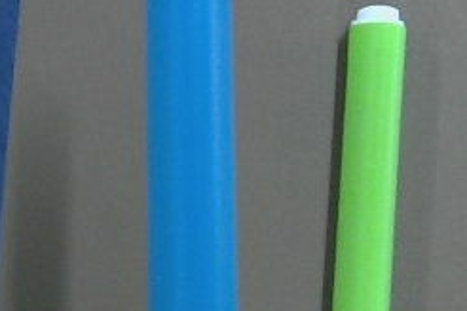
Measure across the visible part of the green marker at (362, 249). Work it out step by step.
Actual span: about 1.5 cm
Endpoints: (336, 248), (391, 251)
Span in the image = sqrt((391 - 336)^2 + (251 - 248)^2) = 55 px
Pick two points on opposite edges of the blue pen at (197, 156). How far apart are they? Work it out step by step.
Actual span: about 1.4 cm
Endpoints: (149, 156), (235, 156)
Span in the image = 235 - 149 = 86 px
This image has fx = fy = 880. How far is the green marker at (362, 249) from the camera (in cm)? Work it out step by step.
Distance from the camera = focal length * actual span / span in the image = 880 * 1.5 / 55 = 24.0 cm
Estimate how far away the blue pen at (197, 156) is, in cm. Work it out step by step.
Distance from the camera = focal length * actual span / span in the image = 880 * 1.4 / 86 = 14.3 cm
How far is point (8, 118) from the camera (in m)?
0.27
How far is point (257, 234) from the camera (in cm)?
25.4
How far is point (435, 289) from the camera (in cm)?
24.8
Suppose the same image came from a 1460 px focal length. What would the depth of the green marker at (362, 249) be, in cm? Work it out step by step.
Distance from the camera = focal length * actual span / span in the image = 1460 * 1.5 / 55 = 39.8 cm
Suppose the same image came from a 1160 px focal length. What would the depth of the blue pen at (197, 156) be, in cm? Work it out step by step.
Distance from the camera = focal length * actual span / span in the image = 1160 * 1.4 / 86 = 18.9 cm
